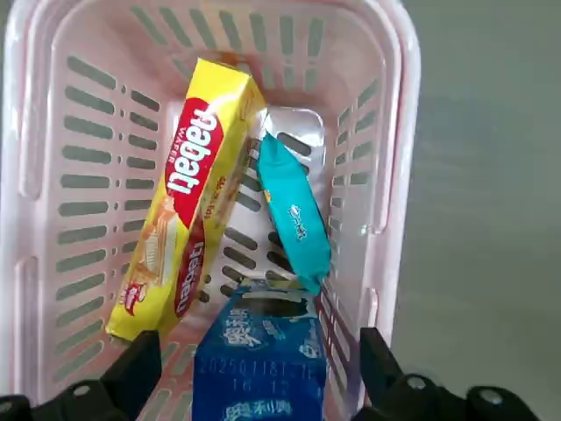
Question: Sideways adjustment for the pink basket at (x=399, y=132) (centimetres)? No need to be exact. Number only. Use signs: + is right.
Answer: +6

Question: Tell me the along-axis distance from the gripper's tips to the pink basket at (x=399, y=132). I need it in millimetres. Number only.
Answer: 13

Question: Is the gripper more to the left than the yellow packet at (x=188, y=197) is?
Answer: Nope

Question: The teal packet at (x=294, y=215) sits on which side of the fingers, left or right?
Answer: right

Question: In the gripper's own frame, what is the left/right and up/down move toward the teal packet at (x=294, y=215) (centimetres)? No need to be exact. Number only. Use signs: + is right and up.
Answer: +2, +4

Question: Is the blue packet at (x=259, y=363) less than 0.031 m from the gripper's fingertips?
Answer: Yep

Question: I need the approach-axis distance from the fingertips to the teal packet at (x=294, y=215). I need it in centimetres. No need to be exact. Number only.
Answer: 12

